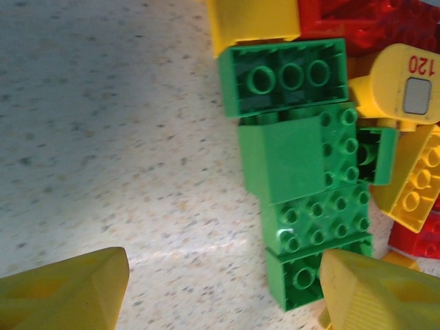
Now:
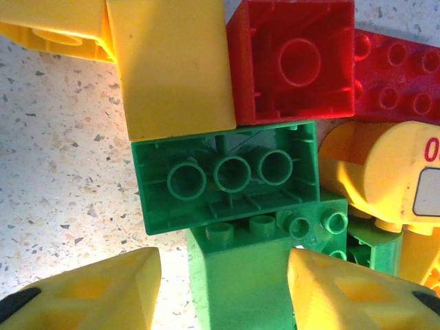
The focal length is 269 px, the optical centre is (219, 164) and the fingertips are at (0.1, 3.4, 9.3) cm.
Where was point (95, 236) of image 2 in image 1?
[182, 135]
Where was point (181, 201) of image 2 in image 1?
[255, 96]
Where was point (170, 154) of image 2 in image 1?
[247, 64]
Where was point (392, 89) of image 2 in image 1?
[390, 27]
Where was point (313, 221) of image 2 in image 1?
[333, 116]
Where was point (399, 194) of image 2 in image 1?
[393, 96]
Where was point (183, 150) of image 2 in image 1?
[256, 62]
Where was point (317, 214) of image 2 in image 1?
[336, 113]
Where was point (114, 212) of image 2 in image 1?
[196, 116]
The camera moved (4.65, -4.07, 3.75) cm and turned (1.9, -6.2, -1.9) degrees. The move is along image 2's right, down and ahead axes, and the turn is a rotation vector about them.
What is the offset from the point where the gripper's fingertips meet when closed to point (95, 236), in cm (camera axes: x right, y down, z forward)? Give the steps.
In image 1: (182, 135)
Lens distortion: small
Without the rotation = (182, 135) rotated by (-1.9, 6.2, 1.9) degrees = (212, 143)
Shift in x = 212 − 95 = 117 px
Pixels from centre = 212 − 219 = -7 px
Depth = (focal length × move right − pixels from centre × move ahead) ÷ shift = (269 × 4.65 − (-7) × 3.75) ÷ 117 = (1250.85 − (-26.25)) ÷ 117 = 1277.1 ÷ 117 = 10.9 cm
Right of the camera = (x − centre x) × depth ÷ focal length = (95 − 219) × 10.9 ÷ 269 = -5.0 cm
Down from the camera = (y − centre y) × depth ÷ focal length = (236 − 164) × 10.9 ÷ 269 = 2.9 cm
From the fingertips = (right, down, depth) − fingertips = (-5.0, 2.9, 10.9) − (0.1, 3.4, 9.3) = (-5.1, -0.5, 1.6) cm
If I closed now, would that point be between the fingertips? no
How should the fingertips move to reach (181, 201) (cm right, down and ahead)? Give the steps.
In image 1: (255, 96)
Lens distortion: small
Without the rotation = (255, 96) rotated by (-1.9, 6.2, 1.9) degrees = (287, 106)
Shift in x = 287 − 181 = 106 px
Pixels from centre = 287 − 219 = 68 px
Depth = (focal length × move right − pixels from centre × move ahead) ÷ shift = (269 × 4.65 − 68 × 3.75) ÷ 106 = (1250.85 − 255) ÷ 106 = 995.85 ÷ 106 = 9.4 cm
Right of the camera = (x − centre x) × depth ÷ focal length = (181 − 219) × 9.4 ÷ 269 = -1.3 cm
Down from the camera = (y − centre y) × depth ÷ focal length = (201 − 164) × 9.4 ÷ 269 = 1.3 cm
From the fingertips = (right, down, depth) − fingertips = (-1.3, 1.3, 9.4) − (0.1, 3.4, 9.3) = (-1.4, -2.1, 0.1) cm
If I closed now, would that point be between the fingertips? no
